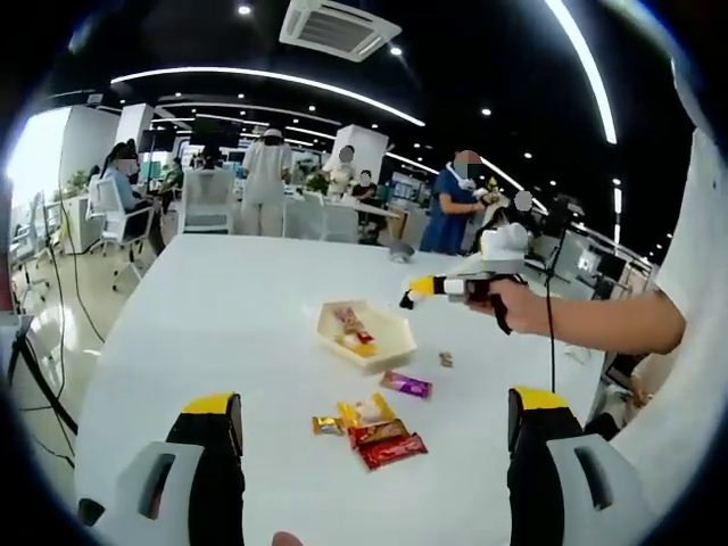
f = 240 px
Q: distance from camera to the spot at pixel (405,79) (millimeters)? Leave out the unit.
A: 2654
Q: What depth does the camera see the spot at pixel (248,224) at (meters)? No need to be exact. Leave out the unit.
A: 2.05
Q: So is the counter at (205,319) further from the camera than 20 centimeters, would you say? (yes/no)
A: yes
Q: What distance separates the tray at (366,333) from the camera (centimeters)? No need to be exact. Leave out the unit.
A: 49
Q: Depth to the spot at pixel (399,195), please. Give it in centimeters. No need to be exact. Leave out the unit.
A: 571
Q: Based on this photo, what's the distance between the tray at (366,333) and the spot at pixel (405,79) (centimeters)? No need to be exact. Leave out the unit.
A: 386
